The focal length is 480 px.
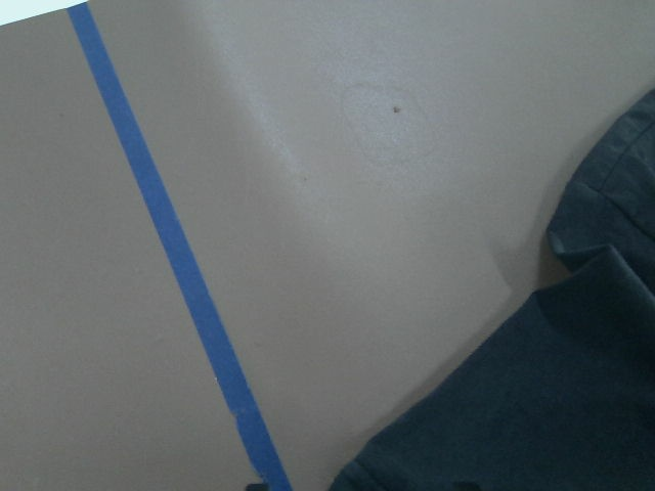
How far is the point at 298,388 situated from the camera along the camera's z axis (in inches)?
7.37

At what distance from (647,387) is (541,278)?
5.8 cm

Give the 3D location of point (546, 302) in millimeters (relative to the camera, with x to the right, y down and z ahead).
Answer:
(92, 23, 201)

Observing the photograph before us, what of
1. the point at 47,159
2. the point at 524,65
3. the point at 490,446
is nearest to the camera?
the point at 490,446

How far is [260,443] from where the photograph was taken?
179 mm

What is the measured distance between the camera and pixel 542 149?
23.6cm

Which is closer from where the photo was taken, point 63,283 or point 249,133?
point 63,283

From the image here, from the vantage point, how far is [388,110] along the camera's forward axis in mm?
233

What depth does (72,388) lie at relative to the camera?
17.9 cm

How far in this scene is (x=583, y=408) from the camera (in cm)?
19.2

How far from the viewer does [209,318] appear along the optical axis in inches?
7.58

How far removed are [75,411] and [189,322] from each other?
0.052 metres

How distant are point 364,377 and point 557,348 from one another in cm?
8.2

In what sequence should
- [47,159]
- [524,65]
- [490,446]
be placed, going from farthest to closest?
[524,65] > [47,159] > [490,446]

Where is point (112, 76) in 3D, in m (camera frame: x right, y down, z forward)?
(-0.102, -0.081, 0.224)

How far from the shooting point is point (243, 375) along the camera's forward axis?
0.187m

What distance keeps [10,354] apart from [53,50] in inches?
5.60

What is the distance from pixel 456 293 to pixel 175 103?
15.5 centimetres

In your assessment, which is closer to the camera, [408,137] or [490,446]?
[490,446]

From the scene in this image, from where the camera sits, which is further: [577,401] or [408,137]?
[408,137]

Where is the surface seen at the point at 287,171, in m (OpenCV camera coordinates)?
(-0.019, -0.035, 0.217)

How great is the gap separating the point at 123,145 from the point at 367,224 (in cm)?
11.5

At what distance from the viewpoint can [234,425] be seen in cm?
18.1
